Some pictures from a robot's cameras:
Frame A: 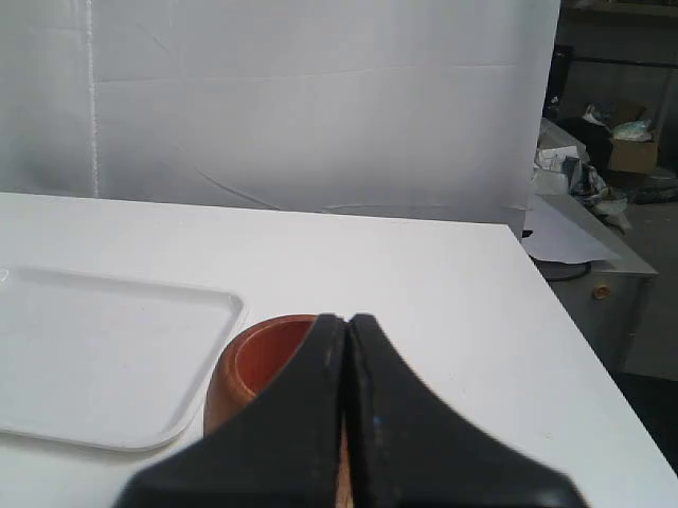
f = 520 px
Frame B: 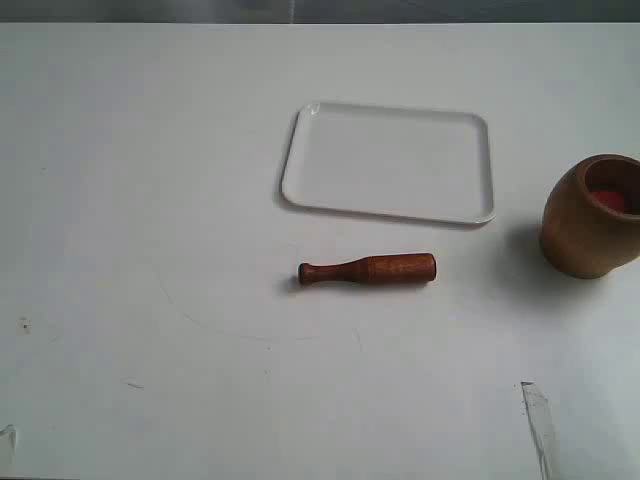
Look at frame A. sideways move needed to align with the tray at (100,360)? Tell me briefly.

Approximately 18.9 cm to the left.

